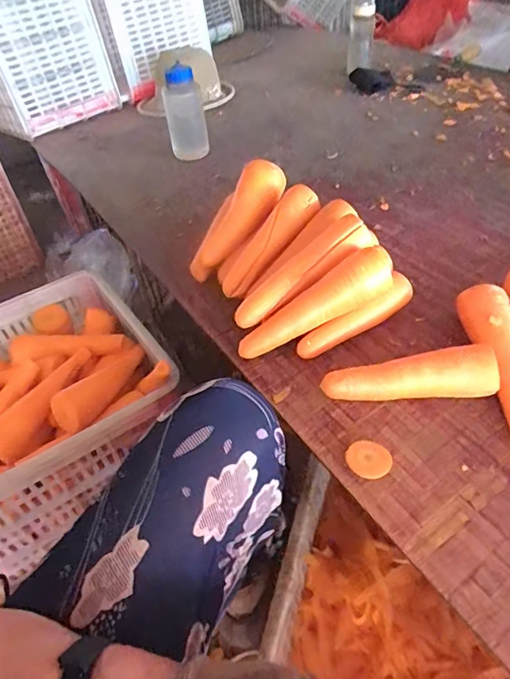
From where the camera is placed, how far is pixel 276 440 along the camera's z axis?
1.368 ft

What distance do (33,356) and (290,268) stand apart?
17.29 inches

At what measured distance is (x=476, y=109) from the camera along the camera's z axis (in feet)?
3.493

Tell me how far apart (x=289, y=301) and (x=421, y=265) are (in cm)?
24.6

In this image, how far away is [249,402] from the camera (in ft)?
1.328

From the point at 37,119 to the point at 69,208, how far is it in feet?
0.770

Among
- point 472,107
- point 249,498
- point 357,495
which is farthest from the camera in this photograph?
point 472,107

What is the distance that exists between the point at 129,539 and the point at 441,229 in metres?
0.644

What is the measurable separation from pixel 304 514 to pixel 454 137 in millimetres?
853

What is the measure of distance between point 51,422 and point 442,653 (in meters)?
0.577

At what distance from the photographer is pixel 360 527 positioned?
0.628 meters

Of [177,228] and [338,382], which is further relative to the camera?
[177,228]

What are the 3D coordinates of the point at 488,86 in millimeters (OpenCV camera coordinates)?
(592, -641, 1162)

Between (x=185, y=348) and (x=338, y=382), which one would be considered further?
(x=185, y=348)

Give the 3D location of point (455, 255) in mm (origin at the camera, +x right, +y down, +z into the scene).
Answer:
(302, -127, 689)

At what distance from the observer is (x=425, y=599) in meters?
0.525

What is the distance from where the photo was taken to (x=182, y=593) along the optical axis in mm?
357

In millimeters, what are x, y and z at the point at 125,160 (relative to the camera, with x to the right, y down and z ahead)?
(-302, -416, 1066)

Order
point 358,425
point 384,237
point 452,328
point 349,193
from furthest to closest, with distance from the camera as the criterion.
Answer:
point 349,193 → point 384,237 → point 452,328 → point 358,425

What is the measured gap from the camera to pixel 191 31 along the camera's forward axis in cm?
127.8

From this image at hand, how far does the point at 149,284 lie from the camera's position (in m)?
1.068

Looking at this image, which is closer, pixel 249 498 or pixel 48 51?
pixel 249 498

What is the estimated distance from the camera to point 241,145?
3.308ft
